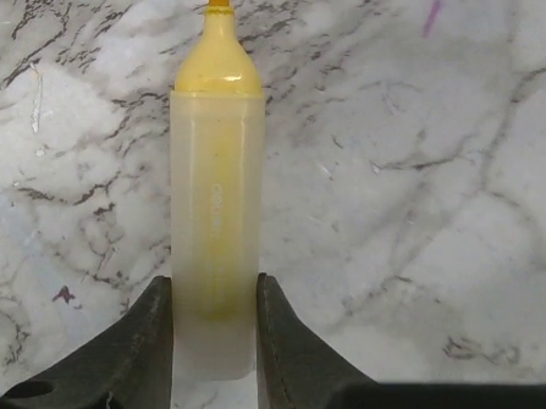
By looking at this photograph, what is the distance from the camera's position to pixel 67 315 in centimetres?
16.7

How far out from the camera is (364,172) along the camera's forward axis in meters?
0.173

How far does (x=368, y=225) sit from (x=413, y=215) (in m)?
0.016

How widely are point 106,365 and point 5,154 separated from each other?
0.100 meters

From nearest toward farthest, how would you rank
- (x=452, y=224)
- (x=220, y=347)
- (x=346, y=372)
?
1. (x=346, y=372)
2. (x=220, y=347)
3. (x=452, y=224)

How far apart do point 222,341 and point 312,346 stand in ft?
0.171

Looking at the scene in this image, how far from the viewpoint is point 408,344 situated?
187mm

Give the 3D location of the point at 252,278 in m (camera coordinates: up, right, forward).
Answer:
(-0.020, -0.006, 0.141)

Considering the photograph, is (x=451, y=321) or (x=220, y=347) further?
(x=451, y=321)

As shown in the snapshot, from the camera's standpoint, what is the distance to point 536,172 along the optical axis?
18.2 cm

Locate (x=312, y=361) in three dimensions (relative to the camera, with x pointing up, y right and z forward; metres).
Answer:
(-0.026, 0.006, 0.085)

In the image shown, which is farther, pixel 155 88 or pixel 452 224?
pixel 452 224

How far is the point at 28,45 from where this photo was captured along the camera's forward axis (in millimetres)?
150

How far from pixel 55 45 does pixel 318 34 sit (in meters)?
0.078

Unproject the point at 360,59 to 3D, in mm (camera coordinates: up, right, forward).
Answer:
(45, 27, 166)

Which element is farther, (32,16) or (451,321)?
(451,321)

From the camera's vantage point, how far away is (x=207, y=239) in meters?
0.135

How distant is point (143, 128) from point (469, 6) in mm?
107

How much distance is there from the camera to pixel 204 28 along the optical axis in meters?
0.129

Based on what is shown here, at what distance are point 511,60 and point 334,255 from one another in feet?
0.275

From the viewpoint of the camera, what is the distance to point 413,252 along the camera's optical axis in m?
0.181

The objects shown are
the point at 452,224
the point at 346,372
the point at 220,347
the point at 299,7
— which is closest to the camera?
the point at 346,372

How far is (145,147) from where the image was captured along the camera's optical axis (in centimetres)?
16.1
